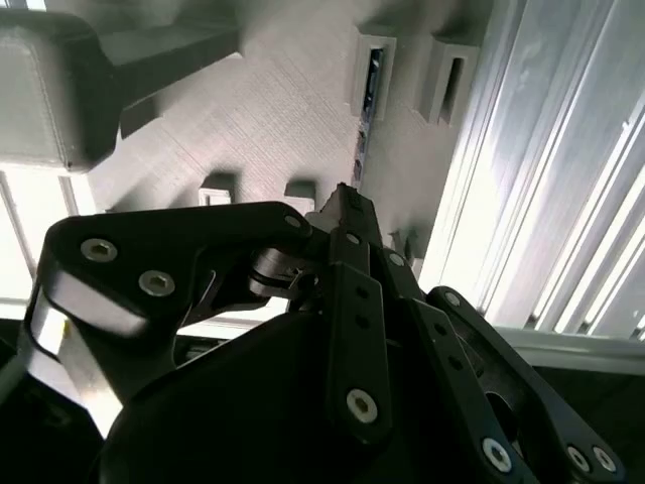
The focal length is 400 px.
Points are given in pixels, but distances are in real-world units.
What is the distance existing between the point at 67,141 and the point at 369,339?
0.071 m

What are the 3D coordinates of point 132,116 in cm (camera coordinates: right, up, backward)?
(-8.8, 5.7, -18.5)

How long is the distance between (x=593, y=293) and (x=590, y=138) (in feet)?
0.376

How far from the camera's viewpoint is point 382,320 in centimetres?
9.1

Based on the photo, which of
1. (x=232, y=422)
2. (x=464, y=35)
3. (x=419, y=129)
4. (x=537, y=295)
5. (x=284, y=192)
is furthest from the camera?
(x=537, y=295)

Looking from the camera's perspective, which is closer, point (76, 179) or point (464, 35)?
point (464, 35)

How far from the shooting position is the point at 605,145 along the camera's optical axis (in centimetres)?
21.5

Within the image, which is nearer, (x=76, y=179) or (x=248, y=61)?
(x=248, y=61)

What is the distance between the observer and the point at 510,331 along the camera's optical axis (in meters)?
0.290

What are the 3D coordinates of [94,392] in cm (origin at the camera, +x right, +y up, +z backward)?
(-4.0, -2.7, -7.0)

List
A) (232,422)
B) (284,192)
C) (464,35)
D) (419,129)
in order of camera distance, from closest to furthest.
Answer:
(232,422)
(464,35)
(419,129)
(284,192)

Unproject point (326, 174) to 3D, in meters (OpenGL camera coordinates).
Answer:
(0.003, 0.036, -0.225)

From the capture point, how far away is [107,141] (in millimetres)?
85

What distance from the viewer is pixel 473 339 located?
112 millimetres

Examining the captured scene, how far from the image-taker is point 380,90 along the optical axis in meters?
0.176

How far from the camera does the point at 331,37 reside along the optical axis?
18.8cm

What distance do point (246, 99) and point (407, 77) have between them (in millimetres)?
82

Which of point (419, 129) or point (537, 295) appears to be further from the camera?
point (537, 295)

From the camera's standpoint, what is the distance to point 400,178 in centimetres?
22.4

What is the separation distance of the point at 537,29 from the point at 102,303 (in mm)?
215

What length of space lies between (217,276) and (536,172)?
19.8cm

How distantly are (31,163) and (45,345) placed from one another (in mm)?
36

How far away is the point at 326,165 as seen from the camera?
0.727 ft
